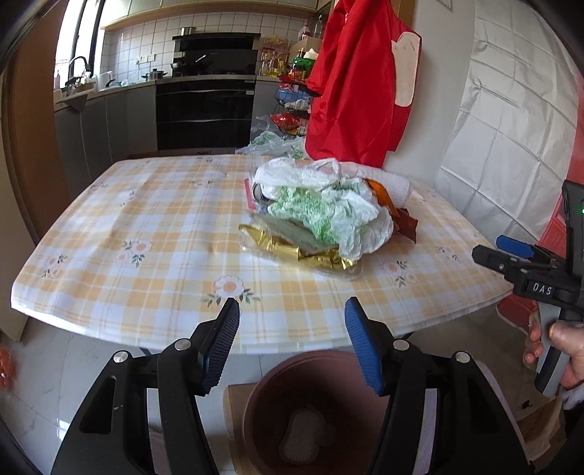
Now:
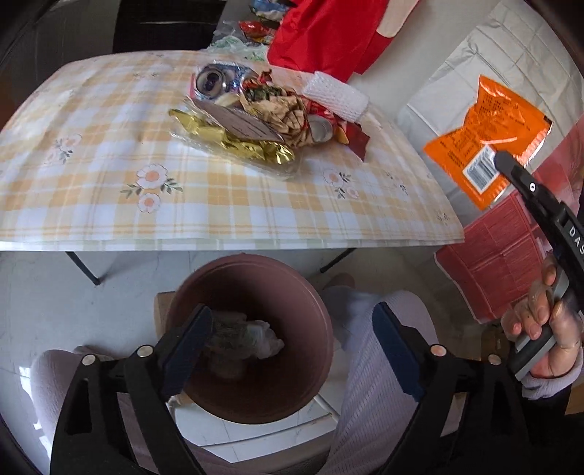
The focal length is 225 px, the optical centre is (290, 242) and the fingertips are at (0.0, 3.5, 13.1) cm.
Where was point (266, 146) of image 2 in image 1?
[332, 254]
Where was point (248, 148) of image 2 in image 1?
[317, 259]
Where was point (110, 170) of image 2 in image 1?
[187, 279]
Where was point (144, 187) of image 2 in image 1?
[223, 297]
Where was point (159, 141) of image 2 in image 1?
[230, 253]
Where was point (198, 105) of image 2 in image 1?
[266, 221]
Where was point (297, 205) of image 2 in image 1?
[364, 302]
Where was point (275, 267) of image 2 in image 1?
[344, 358]
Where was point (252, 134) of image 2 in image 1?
[319, 246]
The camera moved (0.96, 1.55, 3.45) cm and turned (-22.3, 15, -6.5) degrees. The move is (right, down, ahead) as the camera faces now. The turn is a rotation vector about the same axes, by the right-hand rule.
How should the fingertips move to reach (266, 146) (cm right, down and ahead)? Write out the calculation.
In image 1: (332, 254)
Lens distortion: too large to triangulate
Depth: about 22.3 cm
Right of the camera: about -2.5 cm
Down from the camera: about -10.2 cm
From the fingertips = (right, down, depth) - fingertips = (-2.5, -10.2, 22.3) - (0.0, 3.5, 13.1) = (-2.5, -13.7, 9.2) cm
Would the fingertips close on that exact spot? no
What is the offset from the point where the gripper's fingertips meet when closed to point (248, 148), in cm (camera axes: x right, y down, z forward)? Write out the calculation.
In image 1: (317, 259)
Lens distortion: too large to triangulate
Depth: about 21.8 cm
Right of the camera: about -4.4 cm
Down from the camera: about -9.9 cm
From the fingertips = (right, down, depth) - fingertips = (-4.4, -9.9, 21.8) - (0.0, 3.5, 13.1) = (-4.4, -13.4, 8.7) cm
Would the fingertips close on that exact spot? no
